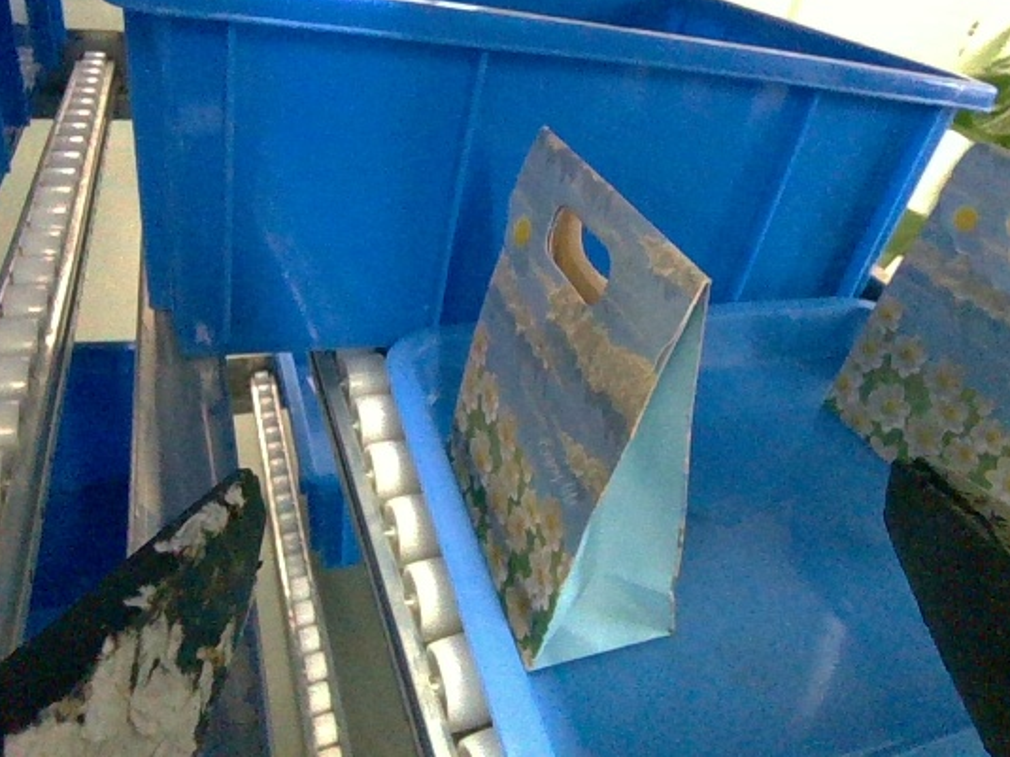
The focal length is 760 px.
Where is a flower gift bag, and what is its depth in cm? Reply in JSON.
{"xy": [572, 416], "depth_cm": 23.9}
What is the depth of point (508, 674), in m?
0.23
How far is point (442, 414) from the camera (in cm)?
36.8
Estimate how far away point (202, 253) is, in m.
0.32
